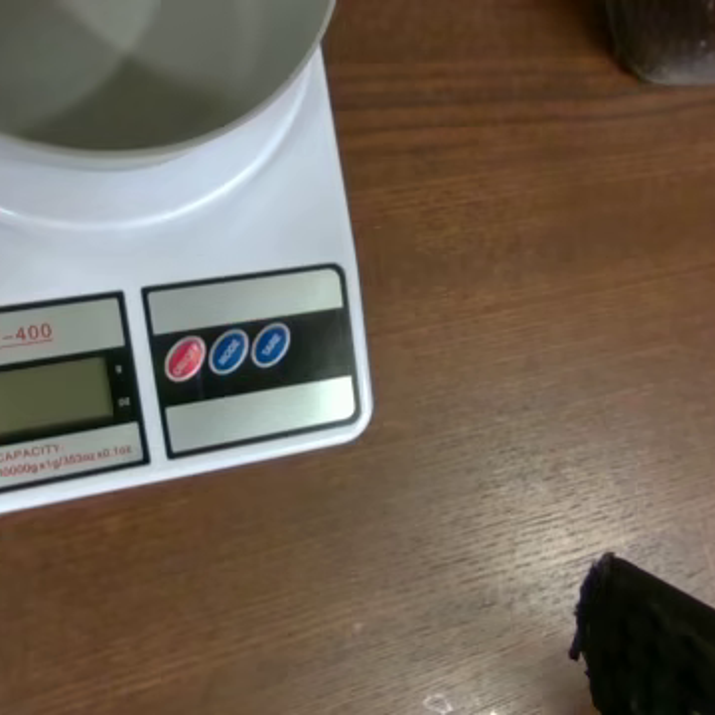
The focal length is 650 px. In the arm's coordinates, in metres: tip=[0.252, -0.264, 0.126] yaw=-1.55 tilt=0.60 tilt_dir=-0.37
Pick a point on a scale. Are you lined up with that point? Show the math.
Scale: at (114, 306)
Spot straight below the gripper: (187, 489)
Gap right in the picture ≈ -0.027 m
Gap up in the picture ≈ 0.060 m
Picture right, in the arm's axes = (cos(yaw), sin(yaw)) = (cos(-1.55), sin(-1.55)) = (0.021, -1.000)
Picture up, in the arm's axes = (-sin(yaw), cos(yaw)) = (1.000, 0.021)
Move = gap right * picture right + gap up * picture up = -0.027 * (0.021, -1.000) + 0.060 * (1.000, 0.021) = (0.059, 0.028) m
Target = tip + move = (0.252, -0.264) + (0.059, 0.028) = (0.311, -0.236) m
Length of the move = sqrt(0.059^2 + 0.028^2) = 0.065 m
Lined up (within 0.02 m)? 0.065 >= 0.02, so no
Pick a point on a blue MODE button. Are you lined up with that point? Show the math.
Blue MODE button: at (273, 340)
Spot straight below the gripper: (187, 489)
Gap right in the picture ≈ 0.025 m
Gap up in the picture ≈ 0.051 m
Picture right, in the arm's axes = (cos(yaw), sin(yaw)) = (cos(-1.55), sin(-1.55)) = (0.021, -1.000)
Picture up, in the arm's axes = (-sin(yaw), cos(yaw)) = (1.000, 0.021)
Move = gap right * picture right + gap up * picture up = 0.025 * (0.021, -1.000) + 0.051 * (1.000, 0.021) = (0.052, -0.024) m
Target = tip + move = (0.252, -0.264) + (0.052, -0.024) = (0.304, -0.288) m
Length of the move = sqrt(0.052^2 + (-0.024)^2) = 0.057 m
Lined up (within 0.02 m)? 0.057 >= 0.02, so no
